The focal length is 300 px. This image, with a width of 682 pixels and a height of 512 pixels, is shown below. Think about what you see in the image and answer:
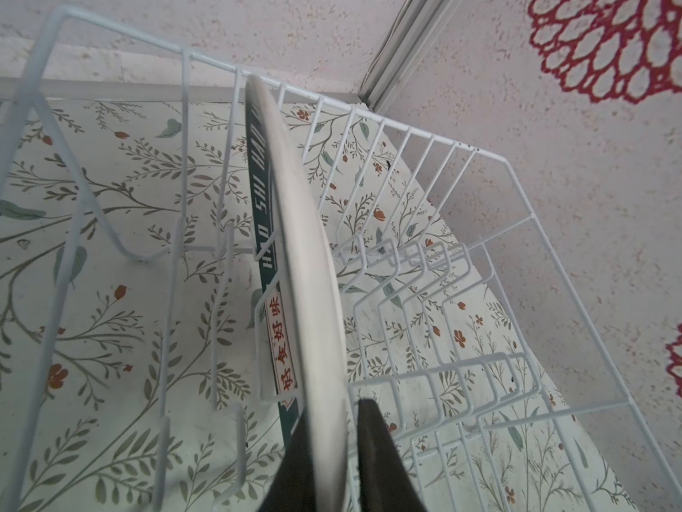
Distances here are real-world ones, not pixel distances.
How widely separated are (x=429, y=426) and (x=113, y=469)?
212mm

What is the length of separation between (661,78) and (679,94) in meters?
0.02

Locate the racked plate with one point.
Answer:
(287,243)

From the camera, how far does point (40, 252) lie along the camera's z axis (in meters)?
0.18

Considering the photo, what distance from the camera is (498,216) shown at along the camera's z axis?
42.3 cm

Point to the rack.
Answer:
(428, 134)

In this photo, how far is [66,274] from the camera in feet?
0.59

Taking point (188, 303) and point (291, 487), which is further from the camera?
point (188, 303)

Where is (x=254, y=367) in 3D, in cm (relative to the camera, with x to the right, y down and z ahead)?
(-5.9, 7.1, 20.9)

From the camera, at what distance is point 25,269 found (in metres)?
0.17

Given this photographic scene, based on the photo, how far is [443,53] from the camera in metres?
0.41

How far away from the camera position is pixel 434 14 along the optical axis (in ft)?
1.28

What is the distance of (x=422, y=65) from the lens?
43.9cm

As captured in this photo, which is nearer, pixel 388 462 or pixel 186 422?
pixel 388 462

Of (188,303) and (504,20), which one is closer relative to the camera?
(188,303)

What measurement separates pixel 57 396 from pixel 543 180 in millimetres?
479

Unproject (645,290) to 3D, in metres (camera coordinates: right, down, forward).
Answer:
(0.338, 0.036, 0.334)

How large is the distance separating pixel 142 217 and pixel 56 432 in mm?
126

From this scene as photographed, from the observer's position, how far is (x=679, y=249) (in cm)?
30.5
